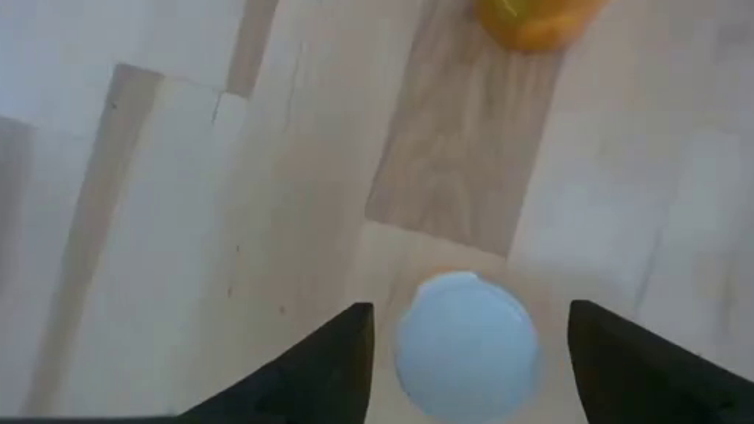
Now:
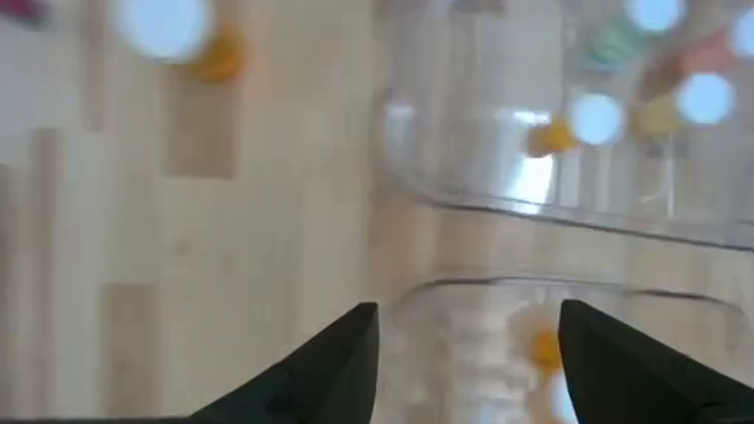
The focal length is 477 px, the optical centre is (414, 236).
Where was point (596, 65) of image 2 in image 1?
out of view
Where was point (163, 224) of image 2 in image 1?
hidden
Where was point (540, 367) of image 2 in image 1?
out of view
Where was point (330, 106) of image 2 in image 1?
[740, 152]
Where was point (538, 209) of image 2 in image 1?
out of view
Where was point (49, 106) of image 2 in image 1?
[167, 28]
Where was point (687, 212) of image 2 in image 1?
out of view
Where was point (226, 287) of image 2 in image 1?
out of view
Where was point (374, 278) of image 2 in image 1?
out of view
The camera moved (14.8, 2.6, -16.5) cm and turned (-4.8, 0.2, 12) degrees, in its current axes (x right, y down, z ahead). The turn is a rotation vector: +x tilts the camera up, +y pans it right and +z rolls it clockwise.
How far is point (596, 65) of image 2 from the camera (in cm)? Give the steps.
Match in image 1: out of view, so can't triangulate
Depth ≈ 30.7 cm
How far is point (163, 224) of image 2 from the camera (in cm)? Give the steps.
Match in image 1: hidden, so can't triangulate
Depth ≈ 31.5 cm
